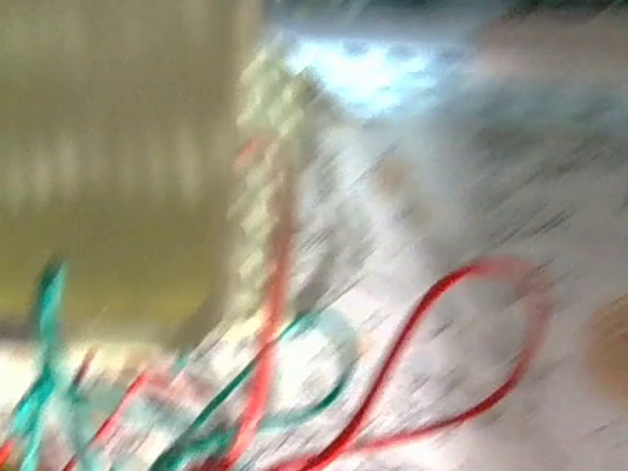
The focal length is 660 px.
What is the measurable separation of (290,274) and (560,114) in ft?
0.361

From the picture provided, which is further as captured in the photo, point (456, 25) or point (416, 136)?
point (416, 136)

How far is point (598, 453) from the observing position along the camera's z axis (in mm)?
215

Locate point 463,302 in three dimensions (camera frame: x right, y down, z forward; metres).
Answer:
(0.053, 0.024, 0.239)

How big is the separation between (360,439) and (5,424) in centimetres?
16.5

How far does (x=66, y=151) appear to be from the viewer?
0.302 meters

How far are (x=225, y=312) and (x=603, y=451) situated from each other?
132 mm

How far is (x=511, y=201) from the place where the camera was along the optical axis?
0.796ft

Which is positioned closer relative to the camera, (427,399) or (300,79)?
(427,399)

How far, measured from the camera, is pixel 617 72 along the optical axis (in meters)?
0.165

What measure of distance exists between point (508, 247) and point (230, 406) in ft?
0.393

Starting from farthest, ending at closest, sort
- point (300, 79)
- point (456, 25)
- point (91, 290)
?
point (91, 290) > point (300, 79) > point (456, 25)

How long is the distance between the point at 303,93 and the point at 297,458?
0.141m

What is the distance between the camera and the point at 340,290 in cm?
25.3

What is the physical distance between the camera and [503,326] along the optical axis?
0.233m

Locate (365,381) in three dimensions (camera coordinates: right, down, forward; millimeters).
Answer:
(19, 54, 241)

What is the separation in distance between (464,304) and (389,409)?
4.7cm

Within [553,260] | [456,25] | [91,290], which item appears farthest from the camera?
[91,290]

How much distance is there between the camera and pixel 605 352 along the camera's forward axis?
0.729 feet

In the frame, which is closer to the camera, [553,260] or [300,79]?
[553,260]

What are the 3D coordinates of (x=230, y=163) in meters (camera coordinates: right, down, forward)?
(-0.024, -0.020, 0.186)

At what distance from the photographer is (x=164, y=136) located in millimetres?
288

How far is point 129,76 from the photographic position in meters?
0.301
